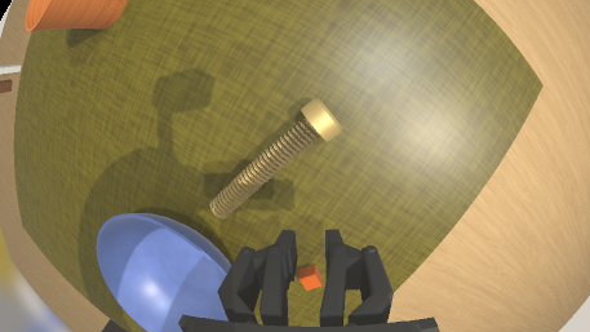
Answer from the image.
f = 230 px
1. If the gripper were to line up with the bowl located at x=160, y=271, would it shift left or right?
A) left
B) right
A
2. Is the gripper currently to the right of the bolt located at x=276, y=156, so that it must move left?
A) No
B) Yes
B
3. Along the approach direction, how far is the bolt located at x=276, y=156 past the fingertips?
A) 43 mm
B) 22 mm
A
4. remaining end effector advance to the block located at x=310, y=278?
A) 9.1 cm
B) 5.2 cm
B
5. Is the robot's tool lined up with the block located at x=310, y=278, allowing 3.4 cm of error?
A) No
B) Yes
A
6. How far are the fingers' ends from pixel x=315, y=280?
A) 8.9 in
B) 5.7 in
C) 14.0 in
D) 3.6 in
D
